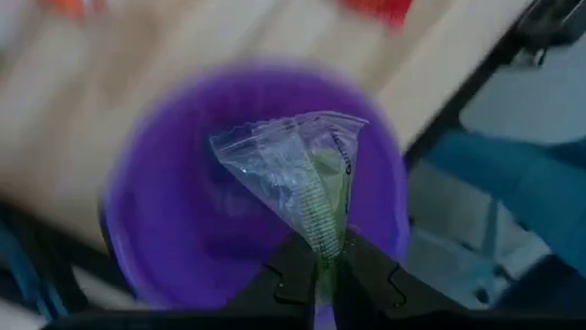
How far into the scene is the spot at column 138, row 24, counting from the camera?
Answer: roughly 269 millimetres
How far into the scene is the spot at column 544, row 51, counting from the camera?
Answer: roughly 319 millimetres
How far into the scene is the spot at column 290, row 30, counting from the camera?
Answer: roughly 297 millimetres
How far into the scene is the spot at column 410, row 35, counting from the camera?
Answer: roughly 324 millimetres
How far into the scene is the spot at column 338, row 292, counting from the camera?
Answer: roughly 85 millimetres
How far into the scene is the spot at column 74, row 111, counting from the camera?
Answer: roughly 274 millimetres
